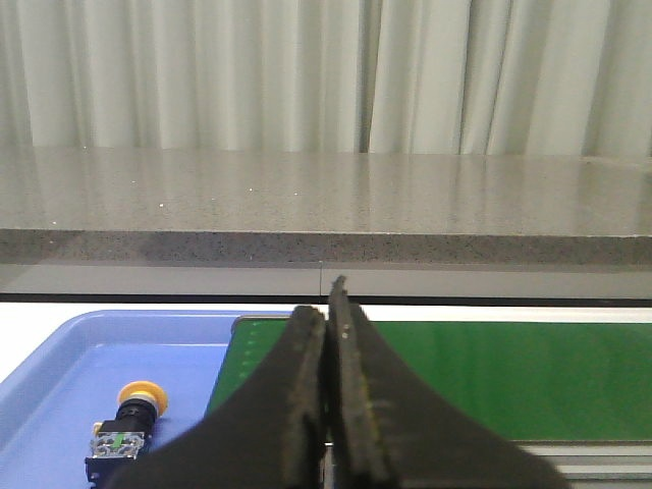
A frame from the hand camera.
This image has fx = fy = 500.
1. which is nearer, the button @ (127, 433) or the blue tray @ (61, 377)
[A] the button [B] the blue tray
[A] the button
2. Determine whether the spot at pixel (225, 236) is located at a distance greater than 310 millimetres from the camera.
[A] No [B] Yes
[B] Yes
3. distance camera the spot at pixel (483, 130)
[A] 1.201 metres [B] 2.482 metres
[A] 1.201 metres
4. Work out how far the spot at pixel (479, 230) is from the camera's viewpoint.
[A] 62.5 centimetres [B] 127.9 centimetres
[A] 62.5 centimetres
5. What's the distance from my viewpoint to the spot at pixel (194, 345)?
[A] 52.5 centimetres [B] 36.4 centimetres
[A] 52.5 centimetres
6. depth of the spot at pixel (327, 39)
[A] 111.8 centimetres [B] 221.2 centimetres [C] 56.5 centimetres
[A] 111.8 centimetres
